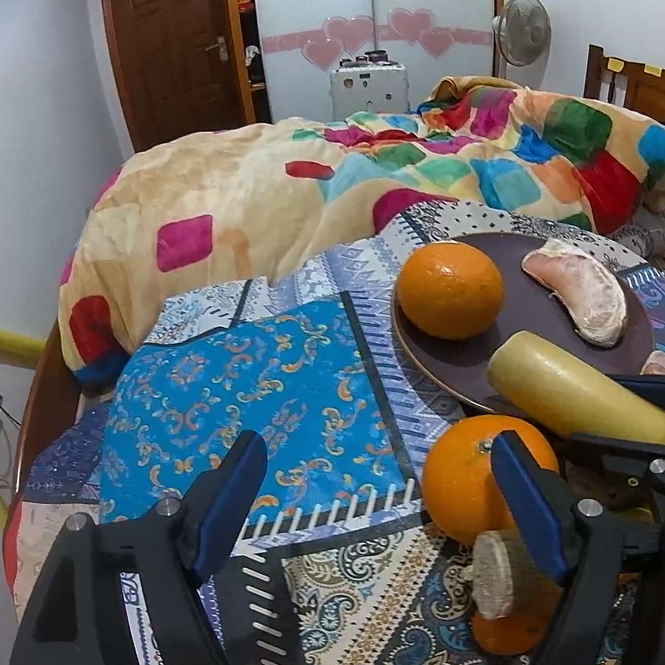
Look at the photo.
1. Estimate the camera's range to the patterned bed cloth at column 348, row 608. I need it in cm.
12.9
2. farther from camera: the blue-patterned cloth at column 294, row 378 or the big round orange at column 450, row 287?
blue-patterned cloth
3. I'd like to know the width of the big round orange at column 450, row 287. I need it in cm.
6.5
